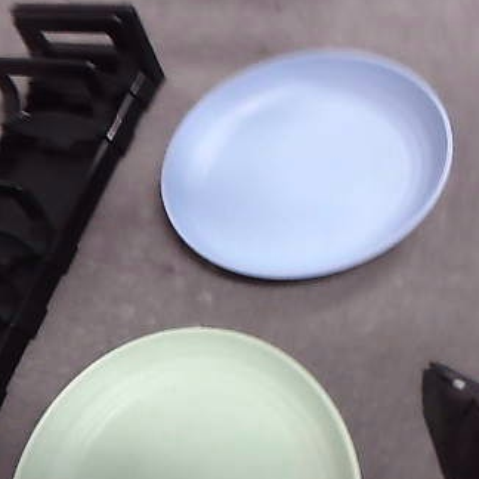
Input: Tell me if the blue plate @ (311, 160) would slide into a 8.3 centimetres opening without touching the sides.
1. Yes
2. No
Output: 2.
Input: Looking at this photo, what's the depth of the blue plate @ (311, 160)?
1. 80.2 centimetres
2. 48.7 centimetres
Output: 2.
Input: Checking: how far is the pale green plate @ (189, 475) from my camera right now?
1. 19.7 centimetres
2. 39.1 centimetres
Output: 2.
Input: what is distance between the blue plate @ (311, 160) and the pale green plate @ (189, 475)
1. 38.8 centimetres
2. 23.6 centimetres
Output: 2.
